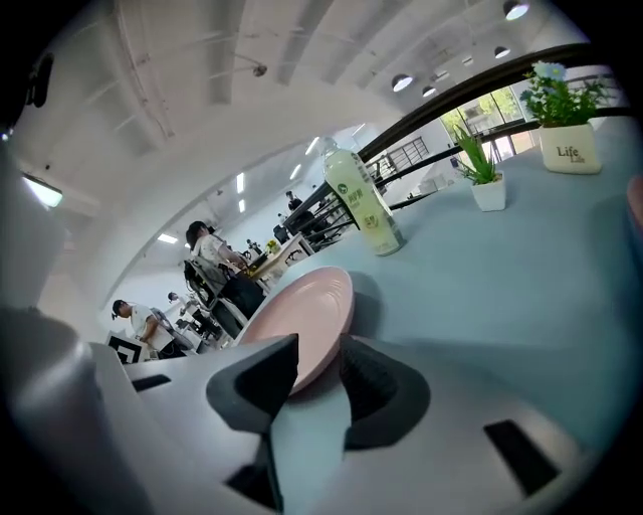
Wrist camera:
Where along the depth axis is the plate near (x=302, y=323), counting from the camera? I need it in centimeters. 23.8 centimeters.
From the viewpoint of this shot, is the spot at (x=429, y=230) under 10 centimeters away? Return a boolean. False
Checking: how far is the plate near (x=302, y=323) from the spot at (x=432, y=316)? I need it in centimeters. 18.6 centimeters.
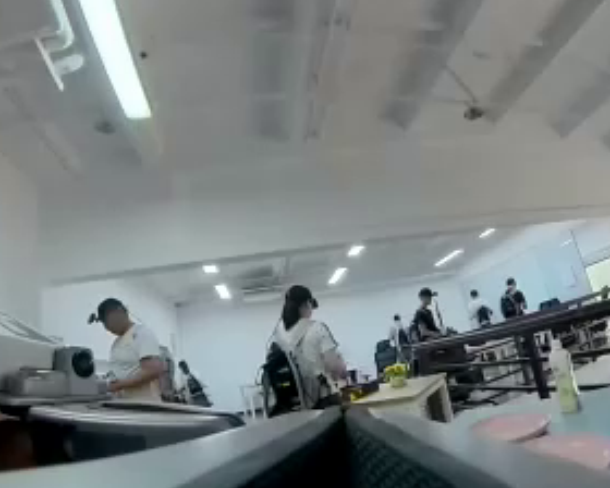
Where along the depth axis is the long strip light near (x=105, y=33), counting from the camera? I need it in centimeters. 143.0 centimeters.
From the viewpoint of this shot, is the spot at (x=136, y=260) under 180 centimeters away? Return a boolean. False
Checking: how far is the long strip light near (x=105, y=33) from the spot at (x=264, y=147)? I need it in centimeters. 197.1 centimeters.
